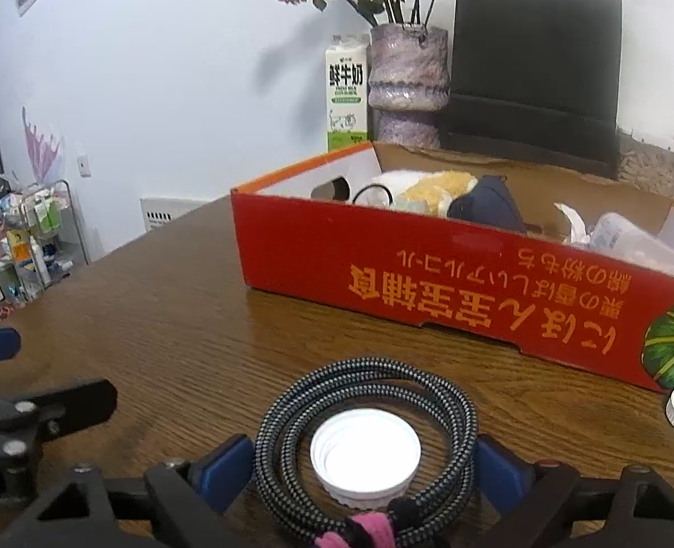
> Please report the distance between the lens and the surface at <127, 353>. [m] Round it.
Approximately 0.24 m.
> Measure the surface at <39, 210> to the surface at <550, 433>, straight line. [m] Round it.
Approximately 1.72 m.
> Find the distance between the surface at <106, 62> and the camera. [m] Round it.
Approximately 1.09 m.
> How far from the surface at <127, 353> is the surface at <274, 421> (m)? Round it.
Approximately 0.14 m.
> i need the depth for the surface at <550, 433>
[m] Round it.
Approximately 0.16 m.
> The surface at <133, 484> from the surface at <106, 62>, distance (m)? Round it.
Approximately 1.45 m.
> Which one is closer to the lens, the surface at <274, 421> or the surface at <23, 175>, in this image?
The surface at <274, 421>.
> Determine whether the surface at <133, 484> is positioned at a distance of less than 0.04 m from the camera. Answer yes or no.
No.
